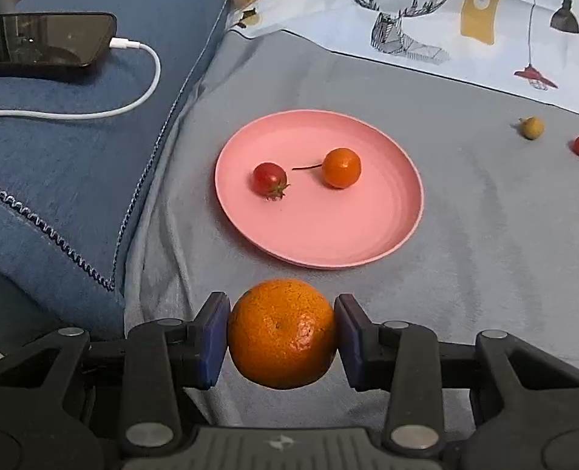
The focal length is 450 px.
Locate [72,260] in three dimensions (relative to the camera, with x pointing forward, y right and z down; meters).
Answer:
(0.266, -0.139, 0.018)

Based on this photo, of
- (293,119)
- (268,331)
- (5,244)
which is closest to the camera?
(268,331)

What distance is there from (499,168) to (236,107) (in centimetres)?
31.7

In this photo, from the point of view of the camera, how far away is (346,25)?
2.090ft

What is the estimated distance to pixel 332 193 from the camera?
0.440 m

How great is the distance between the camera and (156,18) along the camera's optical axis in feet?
1.280

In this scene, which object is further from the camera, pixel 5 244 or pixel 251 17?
pixel 251 17

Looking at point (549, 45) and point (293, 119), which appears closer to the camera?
point (293, 119)

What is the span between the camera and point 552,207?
18.28 inches

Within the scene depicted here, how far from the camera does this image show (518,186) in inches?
18.85

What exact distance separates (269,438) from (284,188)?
1.215 ft

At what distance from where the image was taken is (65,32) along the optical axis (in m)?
0.295

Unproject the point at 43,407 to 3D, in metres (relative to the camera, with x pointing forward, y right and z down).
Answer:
(0.064, -0.041, 0.030)

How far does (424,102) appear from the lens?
1.819ft

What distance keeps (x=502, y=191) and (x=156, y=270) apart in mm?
377

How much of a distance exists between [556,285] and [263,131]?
0.348 metres

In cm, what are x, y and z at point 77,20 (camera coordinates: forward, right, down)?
(30.5, -17.2, -17.0)

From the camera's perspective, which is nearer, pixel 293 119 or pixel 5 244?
pixel 5 244

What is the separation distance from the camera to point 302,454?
0.196 feet

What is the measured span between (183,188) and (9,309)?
0.629 ft

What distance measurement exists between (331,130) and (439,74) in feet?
0.764

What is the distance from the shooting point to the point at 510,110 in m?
0.563

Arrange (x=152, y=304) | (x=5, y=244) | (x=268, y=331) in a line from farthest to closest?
(x=152, y=304), (x=5, y=244), (x=268, y=331)
